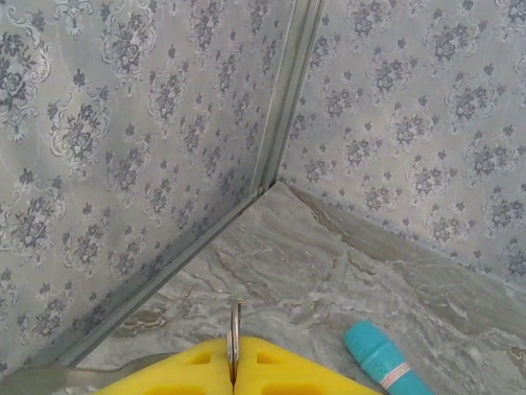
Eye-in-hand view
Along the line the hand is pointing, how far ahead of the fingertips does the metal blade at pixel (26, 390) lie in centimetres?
19.7 cm.

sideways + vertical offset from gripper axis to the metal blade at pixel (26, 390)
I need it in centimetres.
Left by 18.9 cm / down by 24.3 cm.

